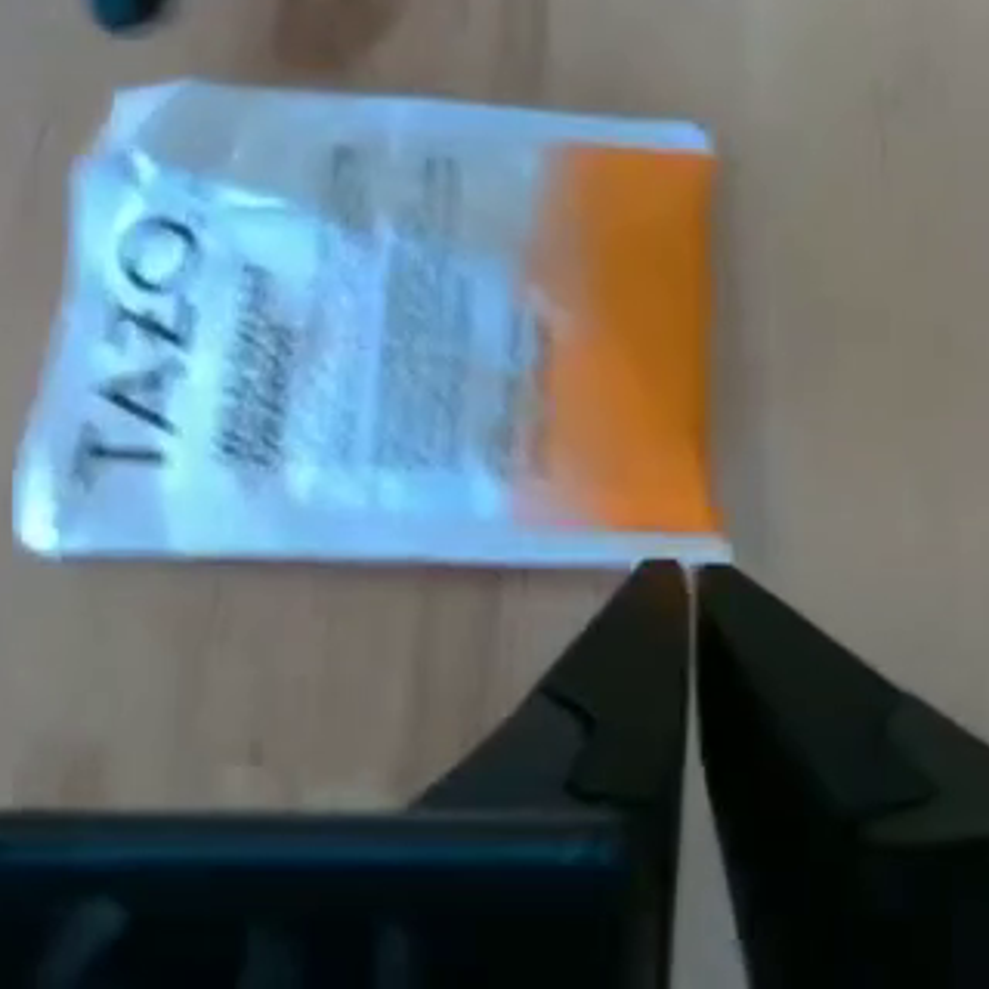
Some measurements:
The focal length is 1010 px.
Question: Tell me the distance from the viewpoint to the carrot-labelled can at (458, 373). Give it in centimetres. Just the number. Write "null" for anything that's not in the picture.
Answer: null

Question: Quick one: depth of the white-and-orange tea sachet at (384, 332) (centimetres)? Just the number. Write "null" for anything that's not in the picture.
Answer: 12.7

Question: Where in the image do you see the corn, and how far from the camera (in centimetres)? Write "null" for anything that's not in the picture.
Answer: null

